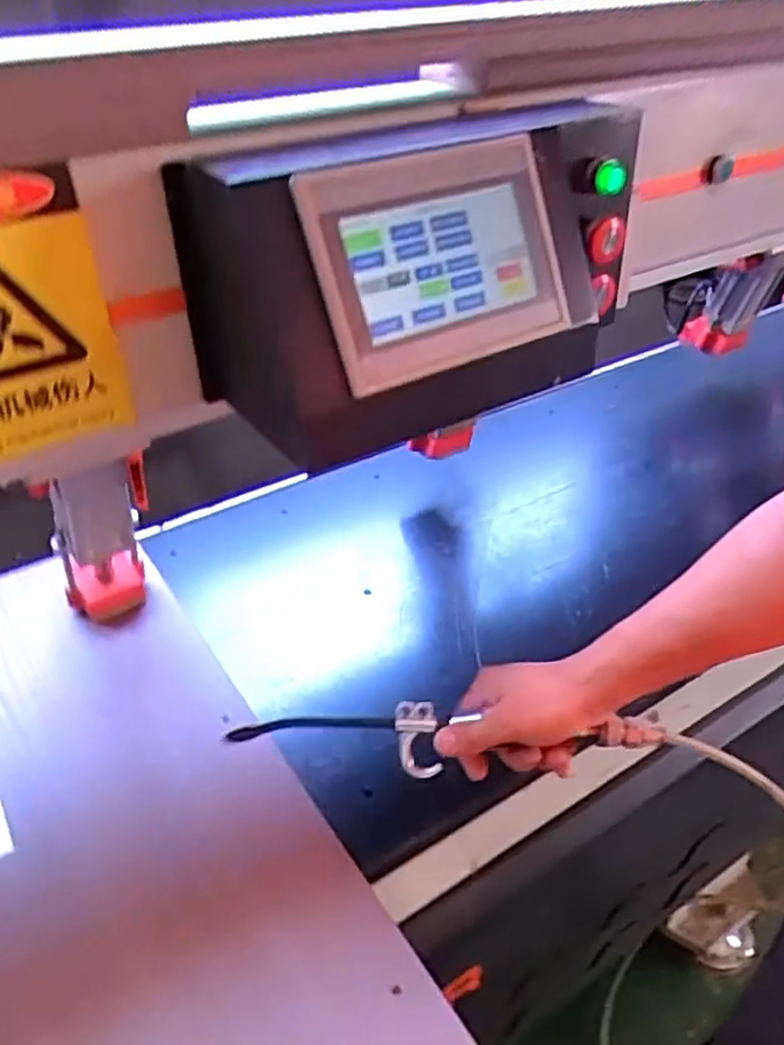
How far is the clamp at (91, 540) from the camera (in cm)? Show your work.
Edge pixels: (83, 471), (126, 616)
Real span ~ 14.9 cm
Span in the image = sqrt((126 - 83)**2 + (616 - 471)**2) = 151 px
Focal length ~ 790 px
Depth = focal length * real span / span in the image = 790 * 14.9 / 151 = 78.0 cm
